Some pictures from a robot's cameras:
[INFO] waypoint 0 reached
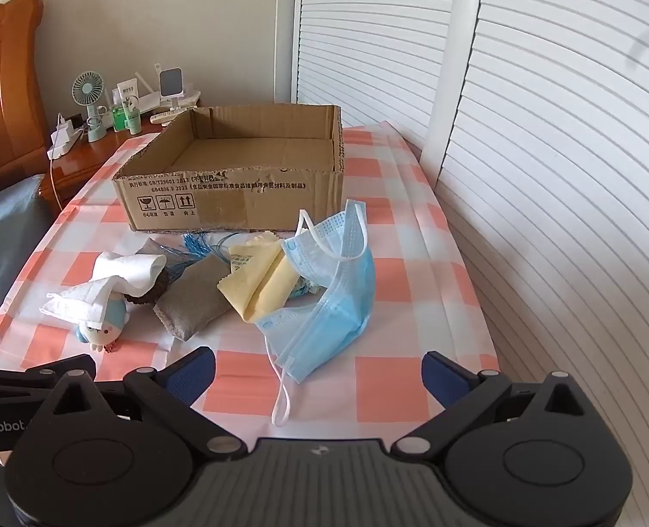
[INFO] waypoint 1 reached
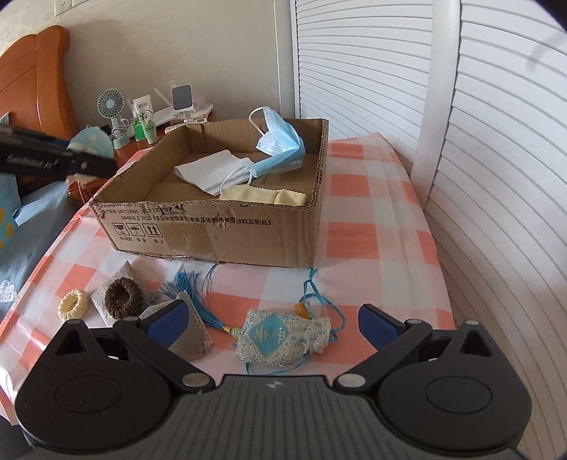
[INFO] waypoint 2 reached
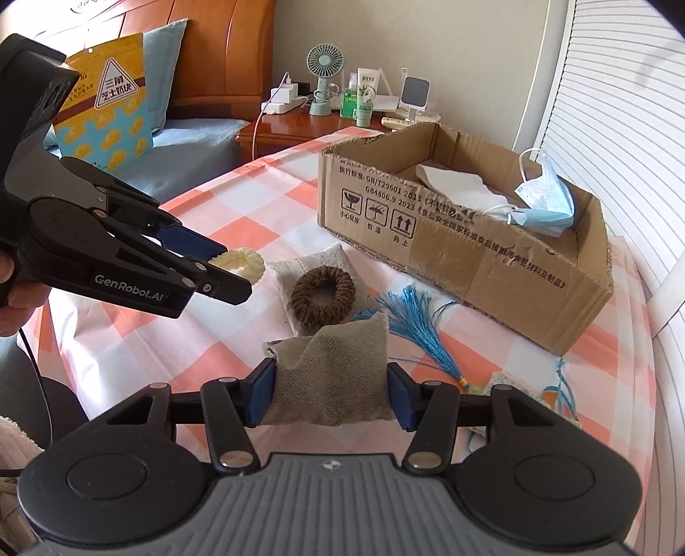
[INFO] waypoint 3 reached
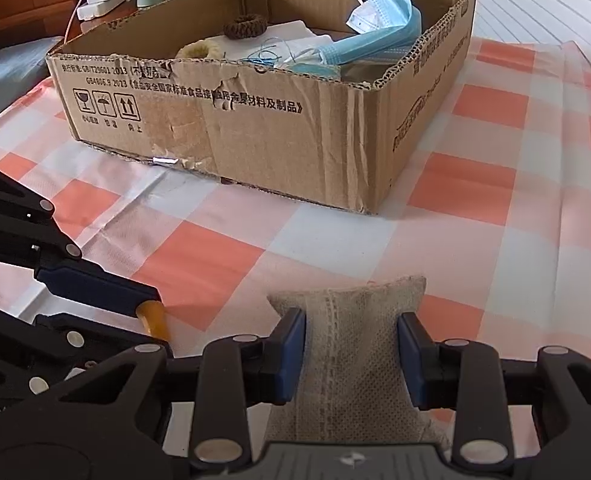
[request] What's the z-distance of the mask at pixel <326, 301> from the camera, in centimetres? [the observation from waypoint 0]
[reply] 24.7
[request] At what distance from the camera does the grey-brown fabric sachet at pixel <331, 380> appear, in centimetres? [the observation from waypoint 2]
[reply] 13.2
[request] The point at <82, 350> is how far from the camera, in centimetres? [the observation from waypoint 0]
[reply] 22.7
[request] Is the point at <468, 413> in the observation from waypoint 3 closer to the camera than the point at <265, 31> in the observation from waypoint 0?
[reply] Yes
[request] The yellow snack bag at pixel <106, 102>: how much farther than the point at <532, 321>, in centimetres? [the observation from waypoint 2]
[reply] 26.8
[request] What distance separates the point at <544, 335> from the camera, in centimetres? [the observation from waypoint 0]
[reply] 35.4
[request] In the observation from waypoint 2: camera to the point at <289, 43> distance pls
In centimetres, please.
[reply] 79.8
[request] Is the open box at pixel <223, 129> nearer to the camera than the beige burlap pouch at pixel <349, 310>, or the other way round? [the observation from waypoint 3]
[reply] beige burlap pouch
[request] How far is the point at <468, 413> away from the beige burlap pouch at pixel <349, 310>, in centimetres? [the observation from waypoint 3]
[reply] 8.0
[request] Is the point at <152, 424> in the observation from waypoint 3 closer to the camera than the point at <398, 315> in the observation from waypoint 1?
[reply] Yes
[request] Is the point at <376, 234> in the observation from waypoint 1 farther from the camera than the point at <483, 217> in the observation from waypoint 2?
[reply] Yes
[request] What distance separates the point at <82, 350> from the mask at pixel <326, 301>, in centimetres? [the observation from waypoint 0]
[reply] 23.1
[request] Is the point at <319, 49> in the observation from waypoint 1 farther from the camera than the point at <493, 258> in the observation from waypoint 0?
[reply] Yes
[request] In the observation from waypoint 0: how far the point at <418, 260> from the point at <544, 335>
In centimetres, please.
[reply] 22.6
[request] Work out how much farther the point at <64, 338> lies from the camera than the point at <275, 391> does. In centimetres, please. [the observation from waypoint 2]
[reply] 6.3
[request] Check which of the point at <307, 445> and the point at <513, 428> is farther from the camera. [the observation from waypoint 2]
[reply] point at <307, 445>
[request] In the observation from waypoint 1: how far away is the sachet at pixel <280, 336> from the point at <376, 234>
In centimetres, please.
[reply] 16.3
